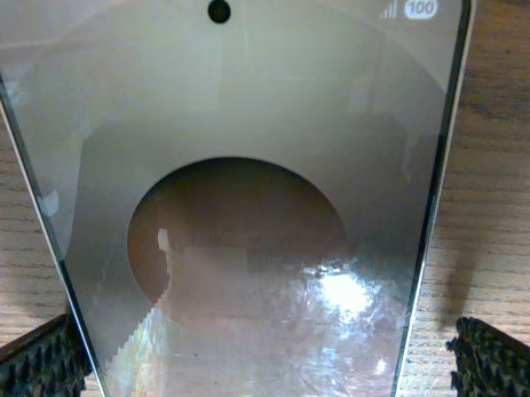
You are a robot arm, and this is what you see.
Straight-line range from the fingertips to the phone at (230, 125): 0.057 metres.
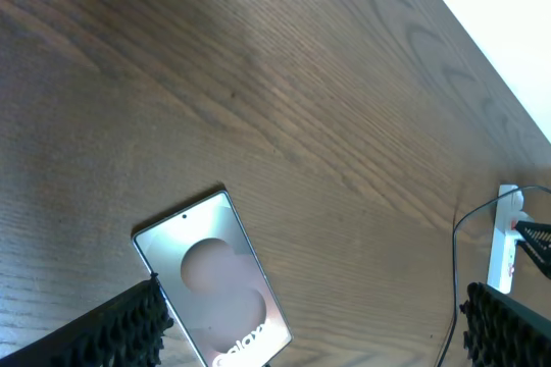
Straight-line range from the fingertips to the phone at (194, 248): 0.194 metres.
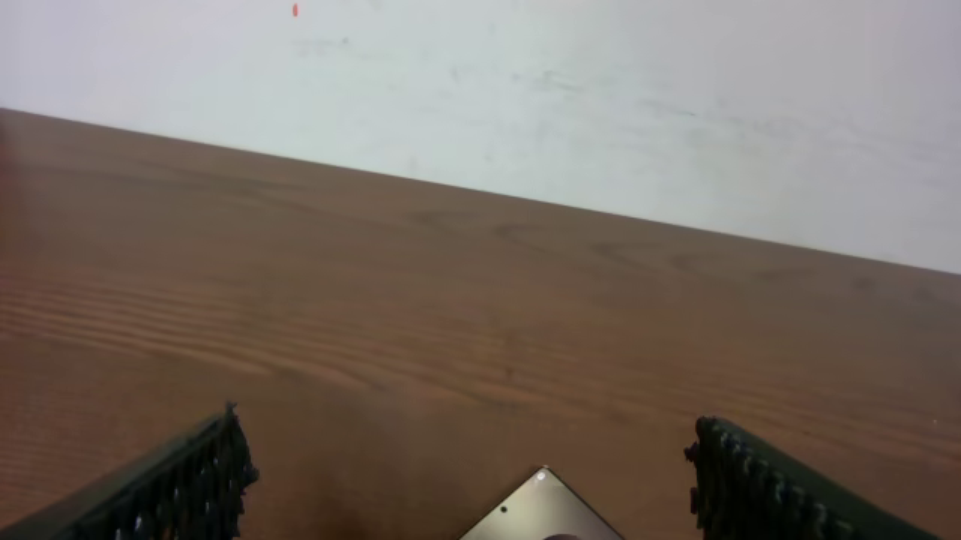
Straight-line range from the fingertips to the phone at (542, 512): 0.183 metres.
